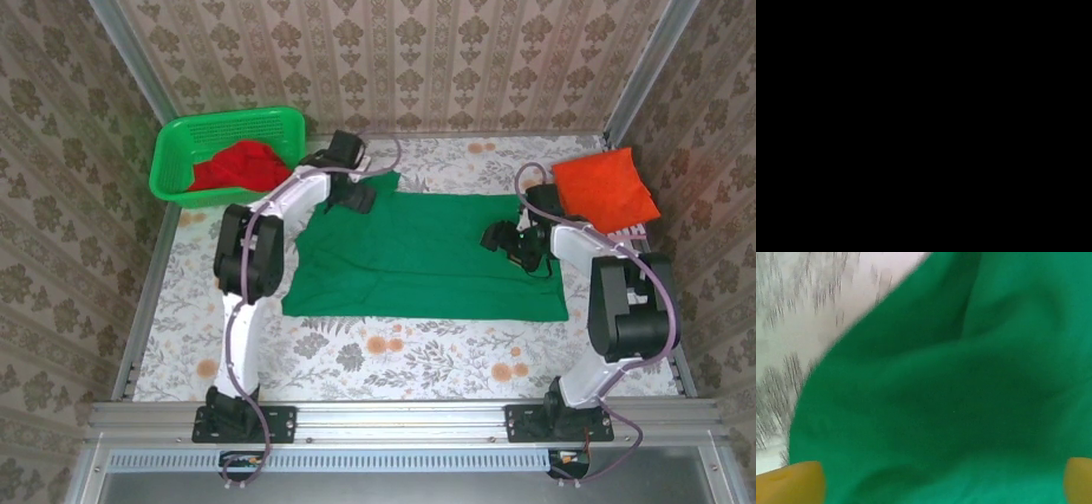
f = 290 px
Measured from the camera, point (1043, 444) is 4.8 inches away.
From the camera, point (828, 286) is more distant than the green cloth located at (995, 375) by 0.8 inches.
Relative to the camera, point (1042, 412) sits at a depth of 4.8 inches.
